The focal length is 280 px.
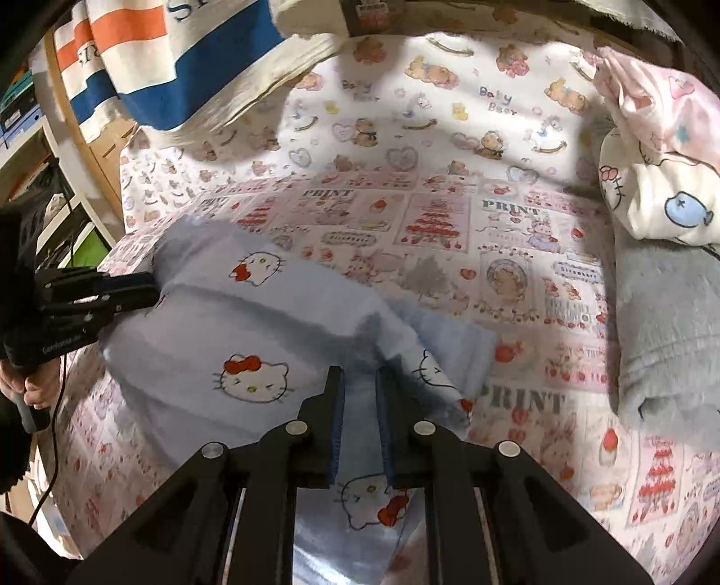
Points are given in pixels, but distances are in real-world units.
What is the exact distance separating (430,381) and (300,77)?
0.303m

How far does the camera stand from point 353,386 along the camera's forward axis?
0.377ft

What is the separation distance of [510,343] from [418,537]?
4.26 inches

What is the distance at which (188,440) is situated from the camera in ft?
0.335

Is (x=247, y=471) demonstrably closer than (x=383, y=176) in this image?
Yes

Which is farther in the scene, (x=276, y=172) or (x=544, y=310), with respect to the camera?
(x=276, y=172)

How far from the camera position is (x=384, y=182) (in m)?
0.254

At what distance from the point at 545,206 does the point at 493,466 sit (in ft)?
0.761

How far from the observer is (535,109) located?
16.8 centimetres

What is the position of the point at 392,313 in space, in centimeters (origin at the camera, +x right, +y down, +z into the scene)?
(1.5, 0.5, 12.5)

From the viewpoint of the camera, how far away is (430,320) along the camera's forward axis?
13.1 centimetres

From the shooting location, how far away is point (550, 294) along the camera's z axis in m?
0.146

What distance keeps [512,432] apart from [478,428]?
0.69 inches

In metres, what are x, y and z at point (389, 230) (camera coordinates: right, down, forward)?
(0.023, -0.057, 0.207)

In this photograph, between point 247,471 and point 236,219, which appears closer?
point 247,471

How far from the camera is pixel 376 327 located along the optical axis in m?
0.120

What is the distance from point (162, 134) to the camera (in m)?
0.222

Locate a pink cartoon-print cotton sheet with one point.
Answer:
(450,234)
